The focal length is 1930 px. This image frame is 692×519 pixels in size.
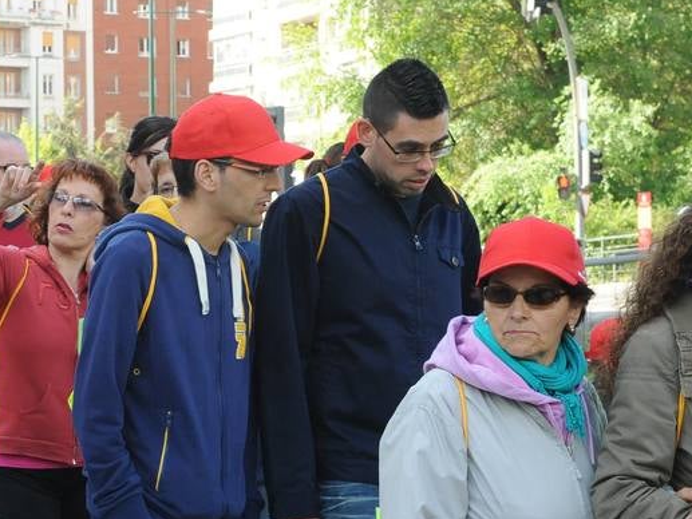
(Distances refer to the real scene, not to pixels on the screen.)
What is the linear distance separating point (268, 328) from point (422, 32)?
4011 centimetres

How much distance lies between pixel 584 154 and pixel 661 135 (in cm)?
649

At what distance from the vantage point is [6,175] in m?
5.71

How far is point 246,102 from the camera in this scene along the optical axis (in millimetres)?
4798

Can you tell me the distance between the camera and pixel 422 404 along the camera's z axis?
409 centimetres

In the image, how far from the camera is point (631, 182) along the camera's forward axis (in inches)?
1704

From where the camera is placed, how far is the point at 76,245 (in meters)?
6.79

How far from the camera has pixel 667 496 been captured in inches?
155

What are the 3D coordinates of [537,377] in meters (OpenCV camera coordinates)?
(0.40, 0.25, 4.14)

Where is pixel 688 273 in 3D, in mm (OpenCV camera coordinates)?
(723, 31, 4186)

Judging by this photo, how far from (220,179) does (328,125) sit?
4811cm

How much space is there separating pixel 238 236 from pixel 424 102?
2.64m

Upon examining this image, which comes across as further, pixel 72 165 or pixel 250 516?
pixel 72 165

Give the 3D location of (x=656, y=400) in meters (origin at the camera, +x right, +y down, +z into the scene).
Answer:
(0.63, 0.29, 4.02)

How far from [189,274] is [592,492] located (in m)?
1.32

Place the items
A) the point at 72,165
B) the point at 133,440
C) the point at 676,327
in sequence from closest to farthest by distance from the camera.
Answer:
the point at 676,327 → the point at 133,440 → the point at 72,165

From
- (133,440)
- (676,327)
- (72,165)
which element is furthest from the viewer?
(72,165)

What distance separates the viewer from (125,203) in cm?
736

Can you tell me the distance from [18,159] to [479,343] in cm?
362

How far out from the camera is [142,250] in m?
4.86

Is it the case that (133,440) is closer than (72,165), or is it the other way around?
(133,440)

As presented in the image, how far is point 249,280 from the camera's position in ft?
16.9
